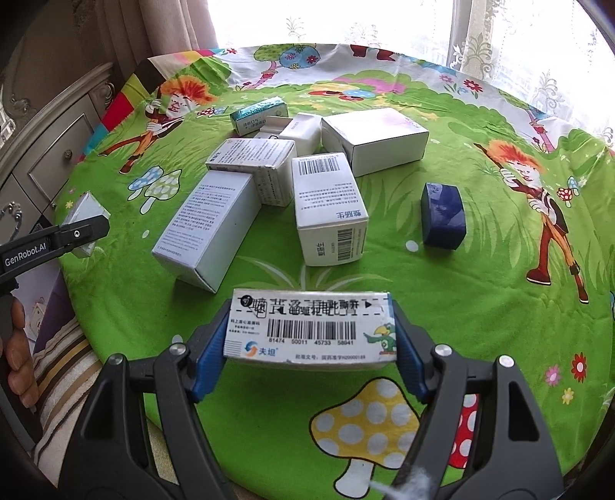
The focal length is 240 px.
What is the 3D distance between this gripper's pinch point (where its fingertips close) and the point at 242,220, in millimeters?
80

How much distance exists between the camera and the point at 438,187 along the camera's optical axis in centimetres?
16.3

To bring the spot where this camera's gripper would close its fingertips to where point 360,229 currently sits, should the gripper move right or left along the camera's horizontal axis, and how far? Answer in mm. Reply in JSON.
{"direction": "right", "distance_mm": 26}

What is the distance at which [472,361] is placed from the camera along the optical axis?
0.064 m

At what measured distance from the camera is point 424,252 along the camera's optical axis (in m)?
0.157

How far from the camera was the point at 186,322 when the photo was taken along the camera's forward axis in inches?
5.42

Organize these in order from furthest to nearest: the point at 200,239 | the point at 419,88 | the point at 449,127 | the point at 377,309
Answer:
the point at 419,88
the point at 449,127
the point at 200,239
the point at 377,309

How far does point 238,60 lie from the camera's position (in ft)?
1.459

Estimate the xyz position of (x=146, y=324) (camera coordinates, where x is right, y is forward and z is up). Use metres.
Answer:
(-0.122, 0.135, -0.063)

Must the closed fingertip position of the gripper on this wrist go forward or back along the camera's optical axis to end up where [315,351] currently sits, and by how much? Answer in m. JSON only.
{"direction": "back", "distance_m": 0.042}

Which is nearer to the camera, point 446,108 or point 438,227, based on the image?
point 438,227

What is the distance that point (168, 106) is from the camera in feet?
1.130

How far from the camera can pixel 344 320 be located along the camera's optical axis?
0.311 feet

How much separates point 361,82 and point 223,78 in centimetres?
29.8

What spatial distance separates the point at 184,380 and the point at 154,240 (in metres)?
0.161

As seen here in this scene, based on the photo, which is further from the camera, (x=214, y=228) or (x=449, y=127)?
(x=449, y=127)

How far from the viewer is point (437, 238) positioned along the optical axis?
0.150 m

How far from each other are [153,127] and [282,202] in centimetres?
35.2

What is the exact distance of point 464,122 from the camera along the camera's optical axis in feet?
0.940

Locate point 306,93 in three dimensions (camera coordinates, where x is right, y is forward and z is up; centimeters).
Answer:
(-0.9, 35.2, 24.9)

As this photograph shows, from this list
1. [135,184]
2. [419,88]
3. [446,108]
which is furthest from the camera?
[419,88]

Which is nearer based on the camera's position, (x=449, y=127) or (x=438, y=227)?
(x=438, y=227)

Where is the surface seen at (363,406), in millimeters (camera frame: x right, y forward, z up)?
(29, 104, -92)

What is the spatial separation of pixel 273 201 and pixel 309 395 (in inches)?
5.64

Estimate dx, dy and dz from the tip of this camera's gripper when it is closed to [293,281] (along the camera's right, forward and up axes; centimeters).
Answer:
(-1.2, 2.3, 0.9)

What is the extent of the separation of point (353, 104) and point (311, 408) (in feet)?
1.199

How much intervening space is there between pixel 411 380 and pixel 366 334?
0.028 m
